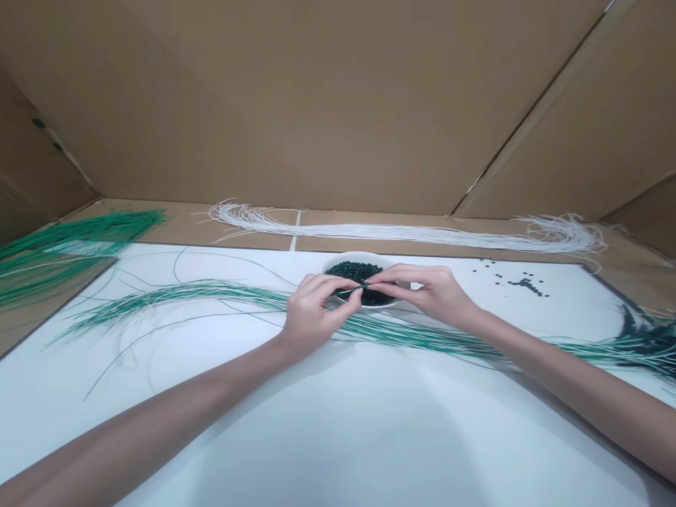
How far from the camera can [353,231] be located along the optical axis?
0.422 m

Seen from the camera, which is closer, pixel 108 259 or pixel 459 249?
pixel 108 259

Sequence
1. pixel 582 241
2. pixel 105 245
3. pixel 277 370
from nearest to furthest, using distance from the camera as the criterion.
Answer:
1. pixel 277 370
2. pixel 105 245
3. pixel 582 241

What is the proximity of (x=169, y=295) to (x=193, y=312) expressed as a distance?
0.046 m

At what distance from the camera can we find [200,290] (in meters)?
0.282

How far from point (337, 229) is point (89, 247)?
0.401 meters

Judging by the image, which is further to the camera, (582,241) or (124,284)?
(582,241)

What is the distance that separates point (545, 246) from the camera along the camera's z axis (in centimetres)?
44.6

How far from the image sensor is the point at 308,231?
16.21 inches

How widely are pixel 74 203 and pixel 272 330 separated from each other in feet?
1.695

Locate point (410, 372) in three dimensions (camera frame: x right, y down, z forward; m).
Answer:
(0.075, 0.166, 0.242)

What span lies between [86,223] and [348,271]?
456 mm

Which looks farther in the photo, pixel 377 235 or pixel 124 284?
pixel 377 235

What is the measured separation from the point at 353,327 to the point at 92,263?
0.391 m

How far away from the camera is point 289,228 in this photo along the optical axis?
41.0 centimetres

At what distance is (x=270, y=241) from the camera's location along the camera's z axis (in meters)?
0.388

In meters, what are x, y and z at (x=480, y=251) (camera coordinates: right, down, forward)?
(0.250, -0.004, 0.419)

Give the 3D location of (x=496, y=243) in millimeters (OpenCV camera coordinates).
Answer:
(287, -25, 436)

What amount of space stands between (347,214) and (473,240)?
0.830 feet

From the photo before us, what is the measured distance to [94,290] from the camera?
0.874 feet

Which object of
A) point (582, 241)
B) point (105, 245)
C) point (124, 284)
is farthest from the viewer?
point (582, 241)

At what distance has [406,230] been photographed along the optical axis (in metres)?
0.437

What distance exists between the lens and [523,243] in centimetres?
44.4
